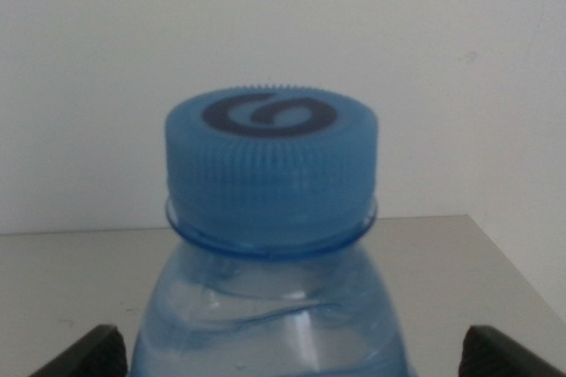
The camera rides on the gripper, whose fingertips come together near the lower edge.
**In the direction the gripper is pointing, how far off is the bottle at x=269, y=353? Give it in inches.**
5.0

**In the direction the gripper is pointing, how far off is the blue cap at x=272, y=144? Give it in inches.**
9.6

